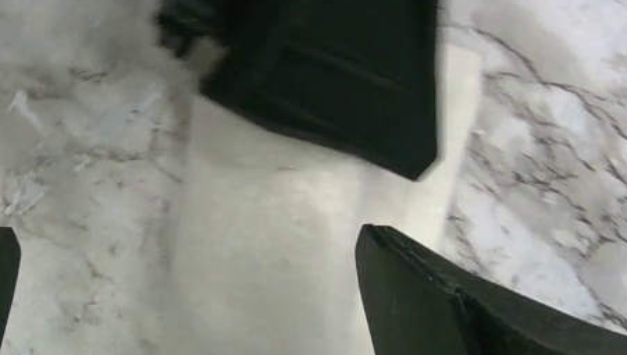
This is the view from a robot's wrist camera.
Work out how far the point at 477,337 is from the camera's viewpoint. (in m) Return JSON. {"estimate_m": 0.090}
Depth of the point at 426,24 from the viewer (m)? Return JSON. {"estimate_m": 0.159}
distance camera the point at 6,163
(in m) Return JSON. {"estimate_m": 0.220}
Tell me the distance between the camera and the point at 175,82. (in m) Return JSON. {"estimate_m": 0.234}
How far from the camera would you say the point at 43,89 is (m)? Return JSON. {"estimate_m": 0.224}
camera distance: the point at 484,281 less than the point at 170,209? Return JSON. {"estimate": true}
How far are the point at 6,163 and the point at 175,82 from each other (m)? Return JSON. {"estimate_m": 0.074}
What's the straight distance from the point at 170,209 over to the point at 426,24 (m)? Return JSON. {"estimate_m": 0.123}
